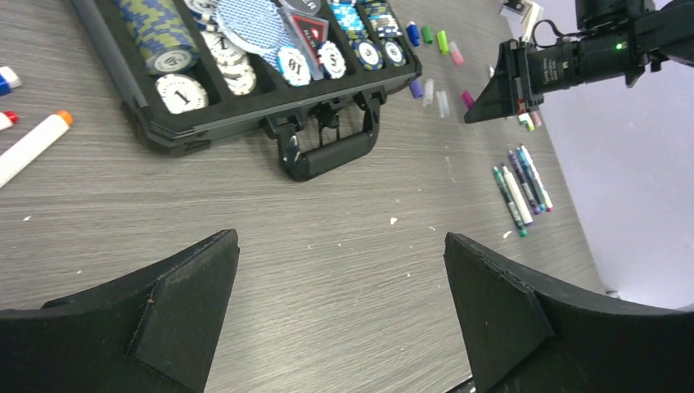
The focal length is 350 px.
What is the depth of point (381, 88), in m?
0.383
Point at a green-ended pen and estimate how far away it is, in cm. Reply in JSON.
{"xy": [497, 172], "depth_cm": 56.8}
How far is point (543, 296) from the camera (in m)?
0.079
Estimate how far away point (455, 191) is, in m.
0.493
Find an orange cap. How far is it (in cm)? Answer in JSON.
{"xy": [64, 114], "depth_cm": 24.1}
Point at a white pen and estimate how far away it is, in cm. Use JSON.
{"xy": [514, 190], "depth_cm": 57.3}
